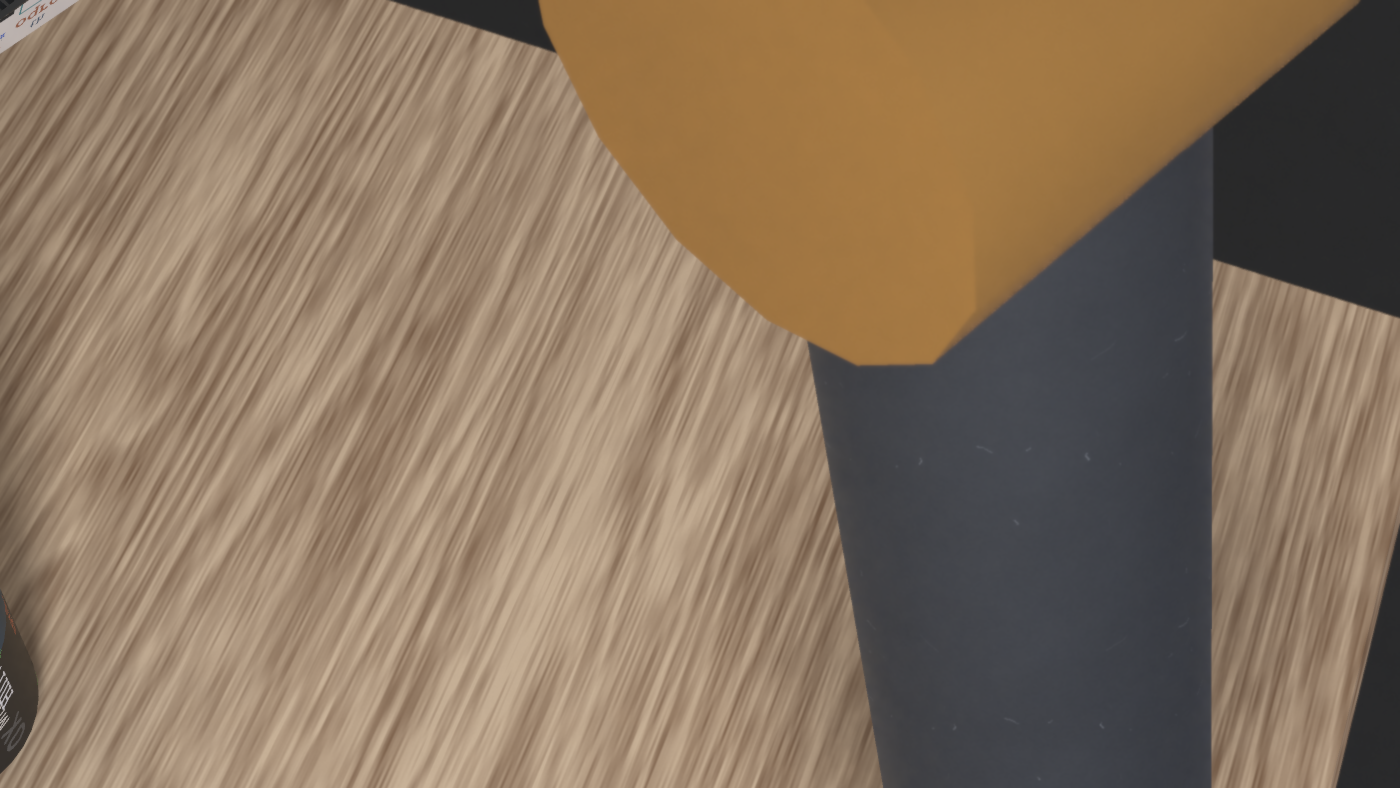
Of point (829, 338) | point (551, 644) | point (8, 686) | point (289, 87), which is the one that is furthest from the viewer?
point (289, 87)

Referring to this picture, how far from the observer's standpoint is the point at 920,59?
31.4 cm

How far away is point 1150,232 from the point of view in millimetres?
383

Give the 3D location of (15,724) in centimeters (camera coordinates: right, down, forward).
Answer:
(-21.1, 10.2, 77.6)

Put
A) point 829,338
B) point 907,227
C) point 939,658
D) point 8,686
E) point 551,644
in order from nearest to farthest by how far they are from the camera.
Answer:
point 907,227 < point 829,338 < point 939,658 < point 8,686 < point 551,644

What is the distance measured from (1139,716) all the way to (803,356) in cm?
42.2

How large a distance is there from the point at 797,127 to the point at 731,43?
15mm

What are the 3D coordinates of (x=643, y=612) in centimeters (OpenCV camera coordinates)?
(-1.9, 7.2, 82.9)

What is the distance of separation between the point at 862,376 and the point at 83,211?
21.82 inches

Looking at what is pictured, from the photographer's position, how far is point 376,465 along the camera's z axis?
85.3cm

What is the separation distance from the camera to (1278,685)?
32.51 inches

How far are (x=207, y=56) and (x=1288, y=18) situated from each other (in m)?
0.643

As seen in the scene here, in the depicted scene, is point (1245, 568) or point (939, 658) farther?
point (1245, 568)

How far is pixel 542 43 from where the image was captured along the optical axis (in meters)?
2.122

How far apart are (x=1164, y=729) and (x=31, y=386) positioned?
50.2 centimetres

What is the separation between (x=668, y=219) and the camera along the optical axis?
393 mm

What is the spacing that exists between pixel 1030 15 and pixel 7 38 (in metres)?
0.589

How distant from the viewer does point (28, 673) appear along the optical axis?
2.568 ft

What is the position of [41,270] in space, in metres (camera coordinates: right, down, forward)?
(-0.232, -0.044, 0.887)

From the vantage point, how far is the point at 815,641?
82.7cm

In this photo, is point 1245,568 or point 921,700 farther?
point 1245,568

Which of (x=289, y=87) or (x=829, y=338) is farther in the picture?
(x=289, y=87)

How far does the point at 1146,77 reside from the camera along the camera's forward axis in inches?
13.33
